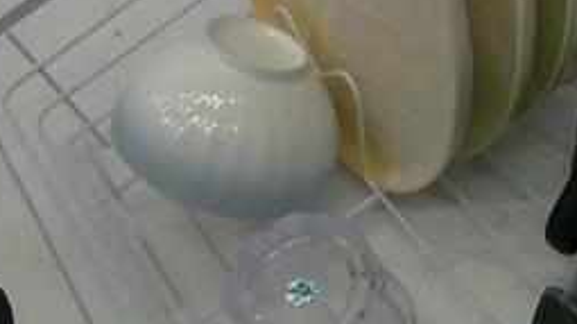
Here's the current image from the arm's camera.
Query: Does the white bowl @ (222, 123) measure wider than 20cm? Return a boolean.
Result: False
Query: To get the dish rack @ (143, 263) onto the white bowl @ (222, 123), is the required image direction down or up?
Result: up
